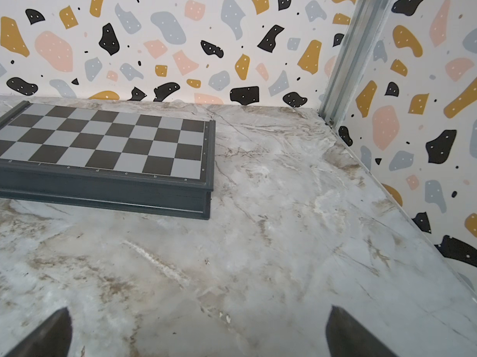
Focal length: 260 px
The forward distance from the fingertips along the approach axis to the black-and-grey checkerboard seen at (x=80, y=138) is 20.3 cm.
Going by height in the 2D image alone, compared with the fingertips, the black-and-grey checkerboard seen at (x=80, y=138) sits higher.
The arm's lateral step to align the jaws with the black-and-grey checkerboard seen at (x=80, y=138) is 13.1 cm to the left.
